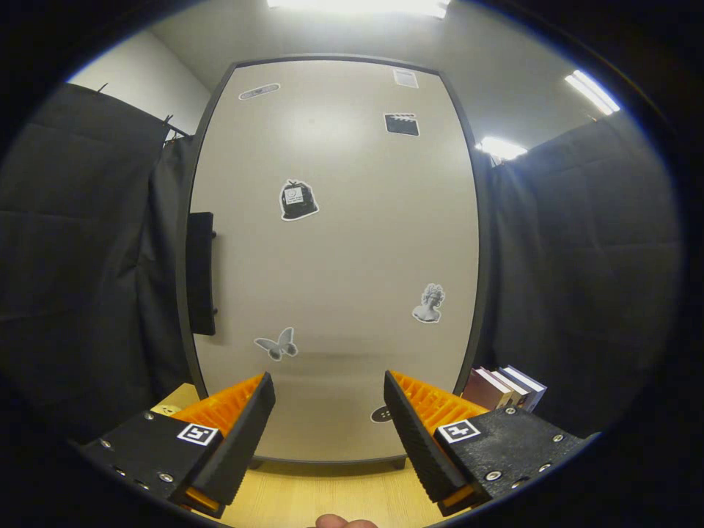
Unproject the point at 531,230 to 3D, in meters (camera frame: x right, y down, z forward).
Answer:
(0.776, -0.173, 0.817)

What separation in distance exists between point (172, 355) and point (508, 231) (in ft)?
5.312

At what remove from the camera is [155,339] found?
0.723m

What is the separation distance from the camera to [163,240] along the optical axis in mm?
793

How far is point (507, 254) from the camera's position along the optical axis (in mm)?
923

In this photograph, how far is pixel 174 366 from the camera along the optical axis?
737mm

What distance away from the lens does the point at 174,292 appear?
0.790 meters

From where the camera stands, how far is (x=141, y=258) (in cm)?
74.7

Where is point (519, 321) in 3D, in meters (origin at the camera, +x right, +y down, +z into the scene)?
(0.705, 0.261, 0.799)

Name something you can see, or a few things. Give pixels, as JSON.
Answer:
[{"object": "wooden tabletop", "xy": [326, 494]}, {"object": "tall beige cabinet door", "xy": [334, 249]}]

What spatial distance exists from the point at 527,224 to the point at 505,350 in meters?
0.624

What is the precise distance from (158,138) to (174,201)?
50.0 centimetres

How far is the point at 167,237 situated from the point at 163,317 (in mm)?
398

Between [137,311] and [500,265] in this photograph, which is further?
[500,265]

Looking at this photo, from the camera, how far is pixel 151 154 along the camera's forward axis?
0.764 m

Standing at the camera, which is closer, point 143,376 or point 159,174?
point 143,376

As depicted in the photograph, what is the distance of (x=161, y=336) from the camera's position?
739mm
